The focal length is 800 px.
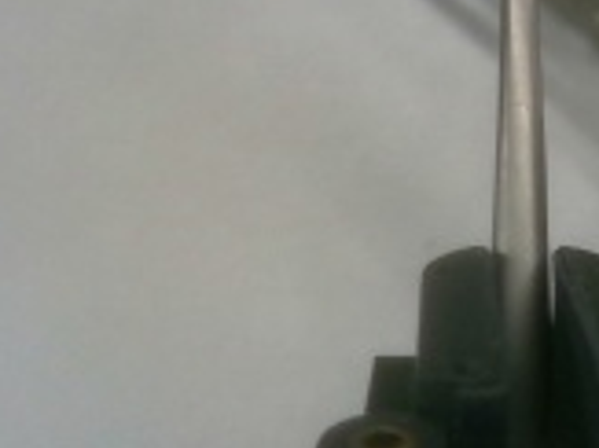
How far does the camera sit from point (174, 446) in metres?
0.229

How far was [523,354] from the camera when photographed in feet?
0.293

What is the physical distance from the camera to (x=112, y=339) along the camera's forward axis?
25.0 cm

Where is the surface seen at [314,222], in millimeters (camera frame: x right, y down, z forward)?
(5, 0, 243)

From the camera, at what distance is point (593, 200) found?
216 millimetres

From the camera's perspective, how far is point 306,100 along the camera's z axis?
26.3 centimetres

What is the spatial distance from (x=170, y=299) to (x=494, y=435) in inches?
7.37

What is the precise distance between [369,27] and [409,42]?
16 mm

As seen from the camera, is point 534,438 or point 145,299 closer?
point 534,438

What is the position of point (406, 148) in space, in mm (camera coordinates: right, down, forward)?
(33, -23, 244)

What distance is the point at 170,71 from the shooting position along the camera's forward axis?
11.31 inches

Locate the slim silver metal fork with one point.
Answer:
(512, 126)

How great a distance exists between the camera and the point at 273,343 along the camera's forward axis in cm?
23.2

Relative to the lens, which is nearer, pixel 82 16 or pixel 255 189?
pixel 255 189

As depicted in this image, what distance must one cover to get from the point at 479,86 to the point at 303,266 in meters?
0.078

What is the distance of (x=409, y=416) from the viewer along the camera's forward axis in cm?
7.3

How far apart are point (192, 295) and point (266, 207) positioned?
3.4 cm

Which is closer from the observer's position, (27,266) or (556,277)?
(556,277)
